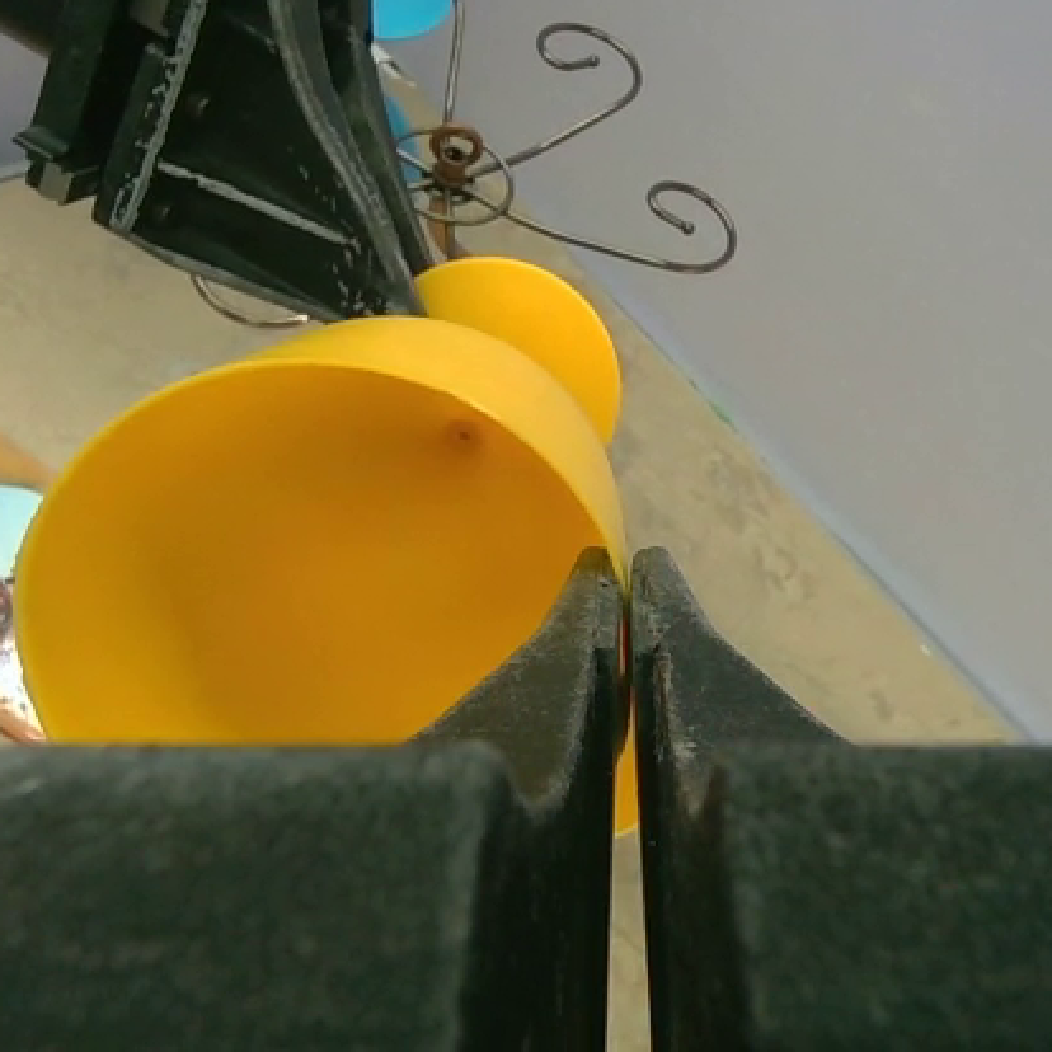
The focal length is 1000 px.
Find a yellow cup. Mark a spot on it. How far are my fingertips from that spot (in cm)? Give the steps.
Where the fingertips would meet: at (621, 561), depth: about 15.0 cm
Yellow cup: at (326, 529), depth: about 17.5 cm
Ahead = object depth - fingertip depth = 17.5 - 15.0 = 2.5 cm
Right of the fingertips: about -5.2 cm
Down from the fingertips: about -0.3 cm
Total distance = sqrt(ahead^2 + right^2 + down^2) = sqrt(2.5^2 + (-5.2)^2 + (-0.3)^2) = 5.8 cm
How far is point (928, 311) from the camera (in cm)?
68.1
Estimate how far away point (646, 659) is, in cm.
10.1
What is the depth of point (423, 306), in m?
0.272
